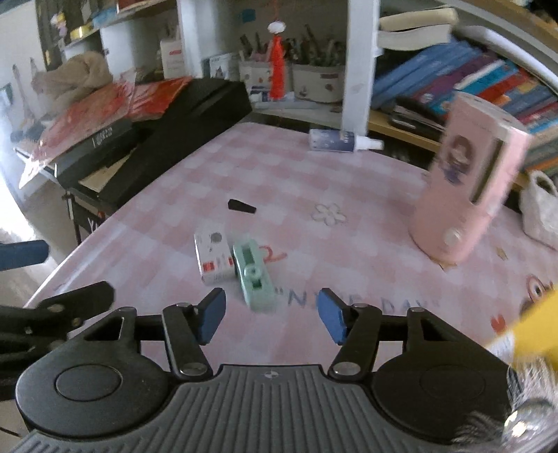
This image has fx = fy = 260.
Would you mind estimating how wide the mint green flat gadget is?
2.4 centimeters.
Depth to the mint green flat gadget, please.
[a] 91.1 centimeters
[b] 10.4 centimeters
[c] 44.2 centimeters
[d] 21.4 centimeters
[d]
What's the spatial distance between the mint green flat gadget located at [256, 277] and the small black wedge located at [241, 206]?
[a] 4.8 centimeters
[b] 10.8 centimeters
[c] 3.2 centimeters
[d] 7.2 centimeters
[b]
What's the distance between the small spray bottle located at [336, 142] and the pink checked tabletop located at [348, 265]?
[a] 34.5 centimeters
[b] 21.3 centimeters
[b]
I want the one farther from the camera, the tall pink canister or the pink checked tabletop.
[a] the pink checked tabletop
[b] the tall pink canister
[a]
